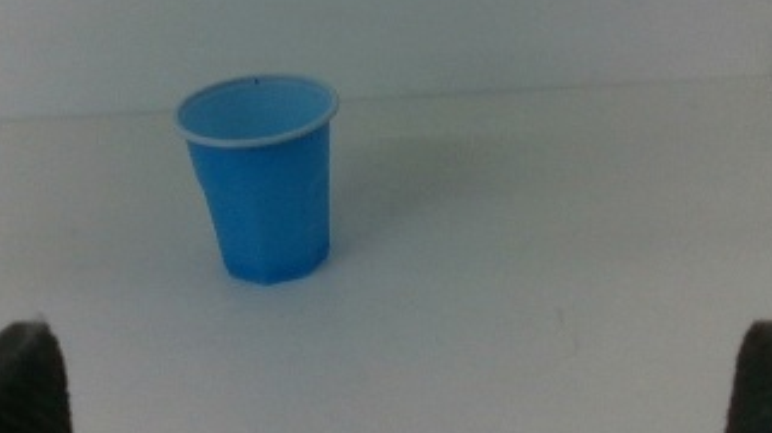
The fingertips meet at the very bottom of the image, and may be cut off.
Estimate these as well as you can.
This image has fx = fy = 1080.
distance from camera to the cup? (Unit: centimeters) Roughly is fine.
Around 47 cm.
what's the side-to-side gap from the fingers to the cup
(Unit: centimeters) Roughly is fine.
Left by 4 cm.
